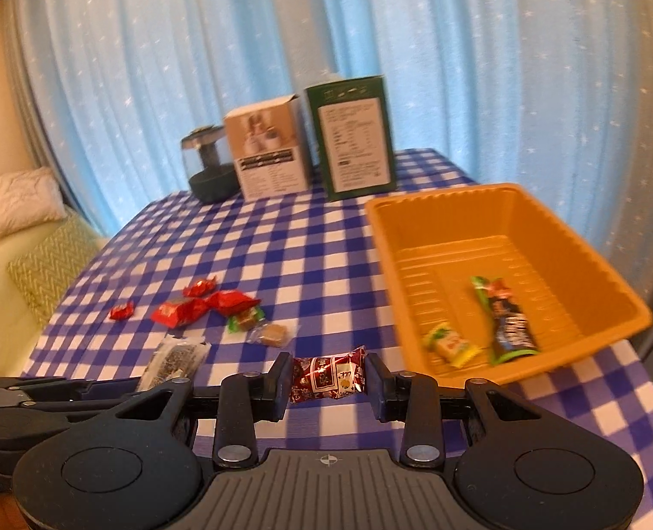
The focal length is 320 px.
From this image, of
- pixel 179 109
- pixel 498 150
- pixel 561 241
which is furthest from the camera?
pixel 179 109

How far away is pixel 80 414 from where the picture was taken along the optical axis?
0.092m

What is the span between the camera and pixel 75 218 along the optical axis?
43.65 inches

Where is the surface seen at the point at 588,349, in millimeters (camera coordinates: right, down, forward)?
(179, 55, 161)

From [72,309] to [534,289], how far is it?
2.267ft

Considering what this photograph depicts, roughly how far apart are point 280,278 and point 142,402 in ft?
1.087

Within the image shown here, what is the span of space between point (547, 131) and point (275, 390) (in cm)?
88.2

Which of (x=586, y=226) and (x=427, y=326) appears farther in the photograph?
(x=586, y=226)

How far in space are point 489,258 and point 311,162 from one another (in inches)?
17.83

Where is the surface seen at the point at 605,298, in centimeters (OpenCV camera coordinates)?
(25.0, 2.5, 20.7)

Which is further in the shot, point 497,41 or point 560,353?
point 497,41

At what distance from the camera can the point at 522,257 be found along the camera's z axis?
0.344 metres

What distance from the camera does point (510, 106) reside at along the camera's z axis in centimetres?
64.5

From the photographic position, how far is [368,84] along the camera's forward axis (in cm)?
44.4

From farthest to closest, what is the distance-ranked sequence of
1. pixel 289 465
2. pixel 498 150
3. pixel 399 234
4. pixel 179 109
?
1. pixel 179 109
2. pixel 498 150
3. pixel 399 234
4. pixel 289 465

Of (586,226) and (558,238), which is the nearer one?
(558,238)

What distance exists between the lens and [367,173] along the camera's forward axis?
52.8 cm

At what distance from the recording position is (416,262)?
376mm

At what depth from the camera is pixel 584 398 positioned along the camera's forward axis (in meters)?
0.185

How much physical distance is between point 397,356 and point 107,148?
1.350m

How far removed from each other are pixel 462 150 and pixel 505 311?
66.6cm

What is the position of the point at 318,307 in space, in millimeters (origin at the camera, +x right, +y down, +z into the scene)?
(-8, 46, 346)

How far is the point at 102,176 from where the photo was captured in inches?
44.00
